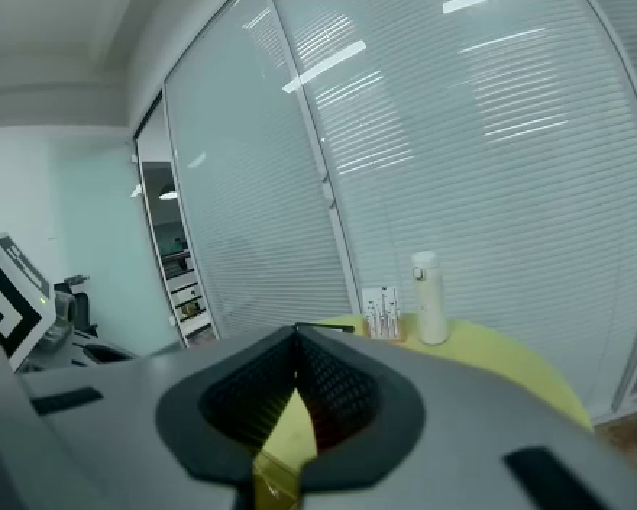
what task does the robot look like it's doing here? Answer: It seems to be approaching the items on the table, perhaps to pick one up.
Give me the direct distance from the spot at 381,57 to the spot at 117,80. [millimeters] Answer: The straight-line distance between the spot at 381,57 and the spot at 117,80 is 2400 millimeters.
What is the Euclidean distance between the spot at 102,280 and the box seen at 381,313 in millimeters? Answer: The real-world distance between the spot at 102,280 and the box seen at 381,313 is approximately 1773 millimeters.
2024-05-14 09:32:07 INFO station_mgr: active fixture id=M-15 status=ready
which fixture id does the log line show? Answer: M-15
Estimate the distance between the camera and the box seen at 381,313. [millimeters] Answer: Relative to the camera, the box seen at 381,313 sits at a depth of 532 millimeters.
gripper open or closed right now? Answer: Looks open
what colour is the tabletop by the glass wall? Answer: The tabletop is yellow.
